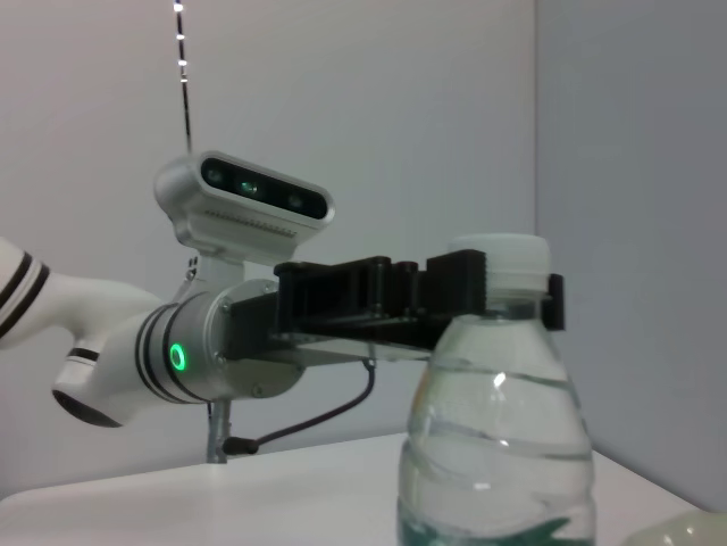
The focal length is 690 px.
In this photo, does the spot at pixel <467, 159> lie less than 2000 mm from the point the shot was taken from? yep
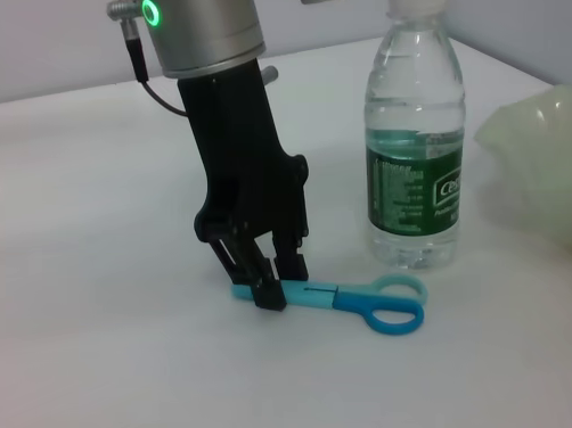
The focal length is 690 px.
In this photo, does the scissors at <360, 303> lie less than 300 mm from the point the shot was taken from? nope
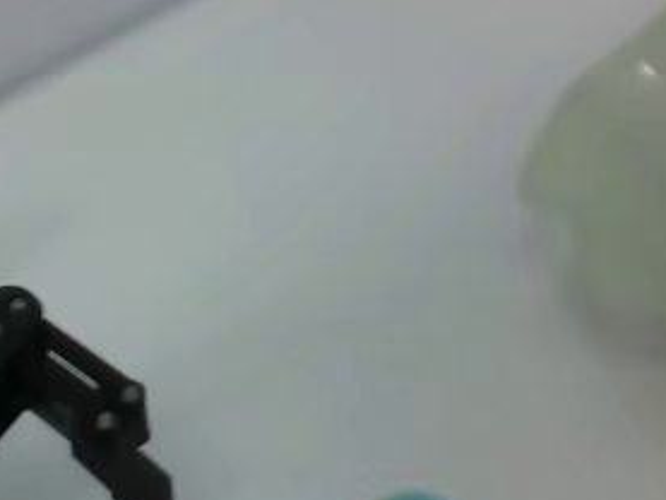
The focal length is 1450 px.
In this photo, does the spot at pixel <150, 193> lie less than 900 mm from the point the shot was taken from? yep
